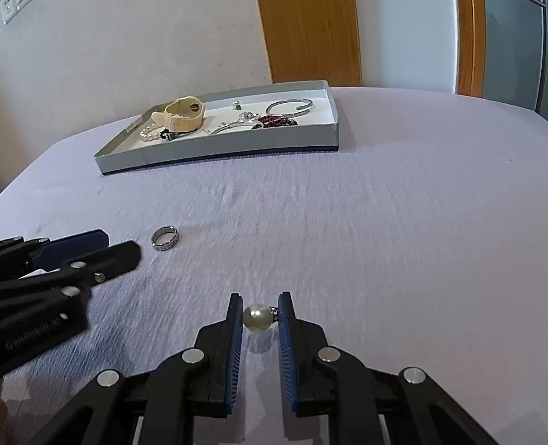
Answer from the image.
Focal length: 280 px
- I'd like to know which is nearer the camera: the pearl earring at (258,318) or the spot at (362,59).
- The pearl earring at (258,318)
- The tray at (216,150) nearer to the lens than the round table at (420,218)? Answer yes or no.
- No
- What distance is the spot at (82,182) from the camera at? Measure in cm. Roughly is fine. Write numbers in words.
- Thirty-two centimetres
